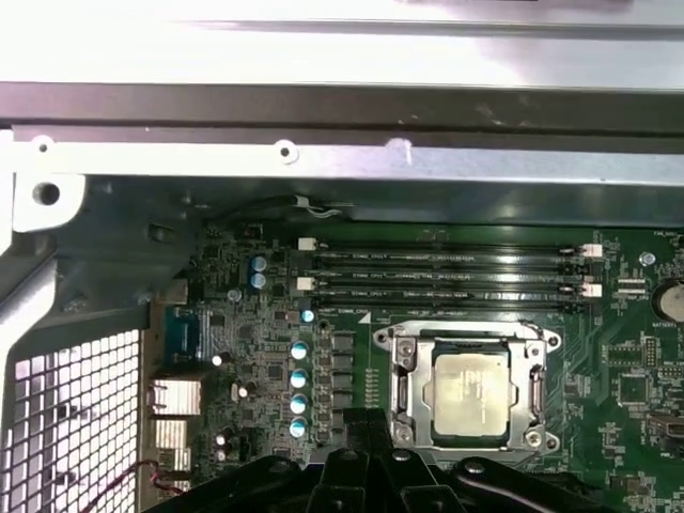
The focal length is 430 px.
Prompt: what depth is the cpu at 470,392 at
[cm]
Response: The camera is 22.3cm from the cpu at 470,392.

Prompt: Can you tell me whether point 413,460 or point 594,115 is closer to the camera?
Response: Point 594,115, I think.

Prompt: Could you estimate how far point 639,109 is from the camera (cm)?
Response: About 8.3cm from the camera.

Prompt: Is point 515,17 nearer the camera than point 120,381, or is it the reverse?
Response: Point 120,381, I think.

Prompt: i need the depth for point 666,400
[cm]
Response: About 23.1cm.

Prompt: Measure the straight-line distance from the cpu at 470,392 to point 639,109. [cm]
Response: 17.2cm or so.

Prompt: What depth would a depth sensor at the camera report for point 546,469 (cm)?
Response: It's 23.0cm away.

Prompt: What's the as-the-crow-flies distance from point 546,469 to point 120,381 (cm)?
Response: Around 22.2cm.

